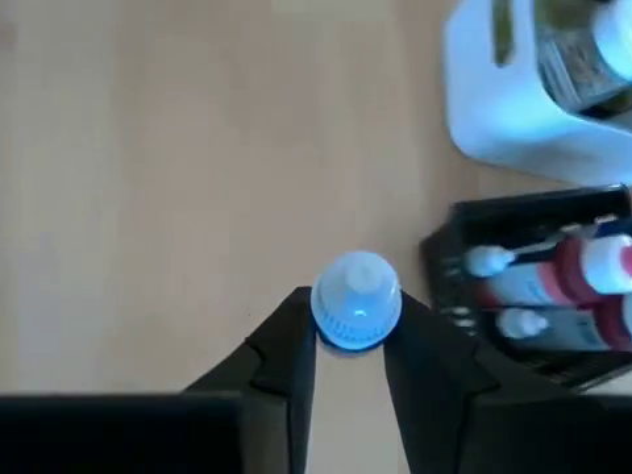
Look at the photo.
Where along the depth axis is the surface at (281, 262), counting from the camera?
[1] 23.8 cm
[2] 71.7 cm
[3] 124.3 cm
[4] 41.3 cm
1
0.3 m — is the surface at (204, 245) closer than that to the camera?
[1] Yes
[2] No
1
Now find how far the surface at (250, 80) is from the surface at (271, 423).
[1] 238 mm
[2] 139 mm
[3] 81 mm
1
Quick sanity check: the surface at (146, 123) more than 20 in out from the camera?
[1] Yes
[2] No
2
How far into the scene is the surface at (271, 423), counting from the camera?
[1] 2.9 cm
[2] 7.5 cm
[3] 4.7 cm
3
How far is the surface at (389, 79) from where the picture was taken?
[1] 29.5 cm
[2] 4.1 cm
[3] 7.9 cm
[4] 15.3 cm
1
